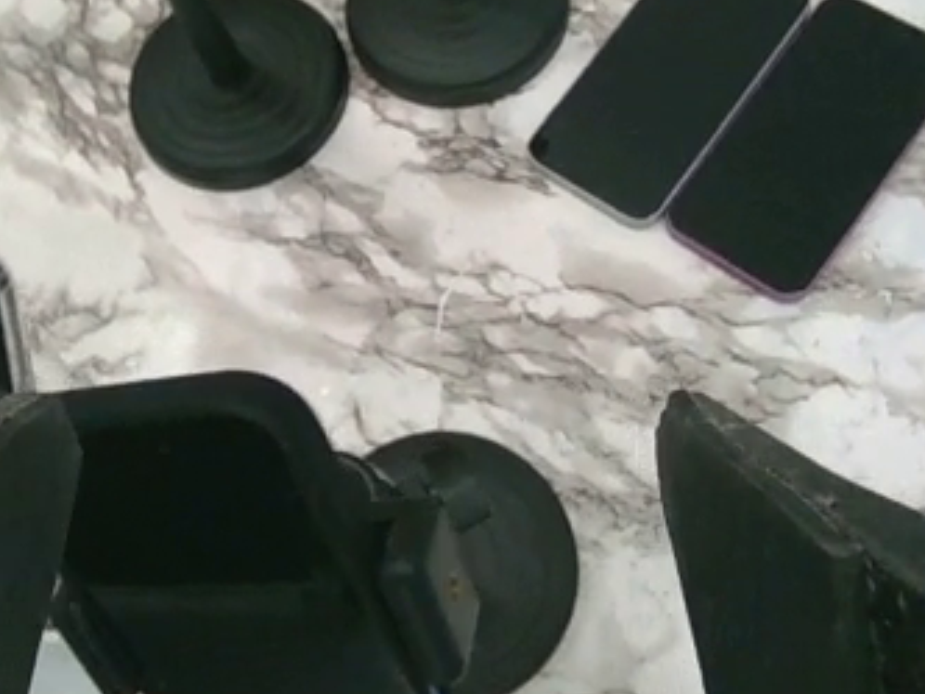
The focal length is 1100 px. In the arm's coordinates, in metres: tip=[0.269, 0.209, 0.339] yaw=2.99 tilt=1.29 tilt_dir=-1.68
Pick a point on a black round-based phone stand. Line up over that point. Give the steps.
Black round-based phone stand: at (519, 553)
Spot straight below the gripper: (441, 538)
Gap right in the picture ≈ 0.005 m
Gap up in the picture ≈ 0.032 m
Picture right, in the arm's axes = (cos(yaw), sin(yaw)) = (cos(2.99), sin(2.99)) = (-0.989, 0.151)
Picture up, in the arm's axes = (-sin(yaw), cos(yaw)) = (-0.151, -0.989)
Move = gap right × picture right + gap up × picture up = 0.005 × (-0.989, 0.151) + 0.032 × (-0.151, -0.989) = (-0.010, -0.031) m
Goal = tip + move = (0.269, 0.209) + (-0.010, -0.031) = (0.259, 0.178) m
Distance to move = √((-0.010)² + (-0.031)²) = 0.033 m
Lined up to begin with (within 0.02 m)? 0.033 ≥ 0.02, so no
